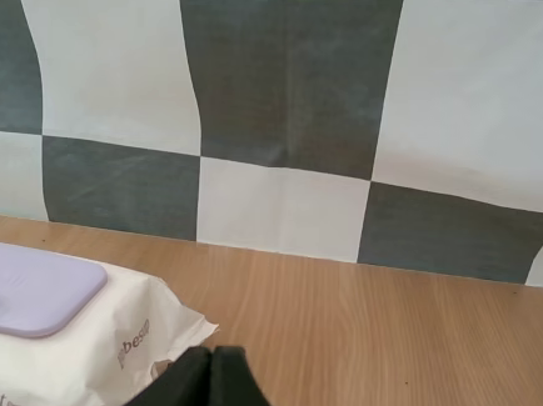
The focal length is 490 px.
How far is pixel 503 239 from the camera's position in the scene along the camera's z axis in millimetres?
424

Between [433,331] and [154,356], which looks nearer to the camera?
[154,356]

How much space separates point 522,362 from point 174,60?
1.158 ft

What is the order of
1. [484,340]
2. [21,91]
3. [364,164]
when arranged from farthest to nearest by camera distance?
1. [21,91]
2. [364,164]
3. [484,340]

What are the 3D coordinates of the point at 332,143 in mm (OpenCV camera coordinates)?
(50, -49, 407)

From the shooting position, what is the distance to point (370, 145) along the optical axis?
1.309 ft

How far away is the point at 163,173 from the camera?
0.46 metres

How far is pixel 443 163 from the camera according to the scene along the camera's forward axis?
1.290 feet

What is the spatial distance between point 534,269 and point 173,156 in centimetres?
34.6

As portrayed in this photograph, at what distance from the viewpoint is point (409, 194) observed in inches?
16.54

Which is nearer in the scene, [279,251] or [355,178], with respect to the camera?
[355,178]

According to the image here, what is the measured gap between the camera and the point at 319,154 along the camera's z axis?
1.371 ft

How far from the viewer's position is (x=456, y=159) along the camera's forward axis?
0.39 m

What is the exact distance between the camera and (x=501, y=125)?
1.216 ft

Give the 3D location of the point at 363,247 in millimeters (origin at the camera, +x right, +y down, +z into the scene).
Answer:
(86, 43, 454)

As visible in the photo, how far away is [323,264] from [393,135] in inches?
5.40

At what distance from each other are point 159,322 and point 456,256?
0.934 feet

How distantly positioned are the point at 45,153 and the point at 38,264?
225mm

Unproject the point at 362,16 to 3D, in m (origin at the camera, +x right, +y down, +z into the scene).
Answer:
(0.063, -0.129, 0.344)

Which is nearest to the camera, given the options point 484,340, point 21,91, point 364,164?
point 484,340

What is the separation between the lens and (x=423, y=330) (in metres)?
0.37

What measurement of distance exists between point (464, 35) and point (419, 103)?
0.05 meters
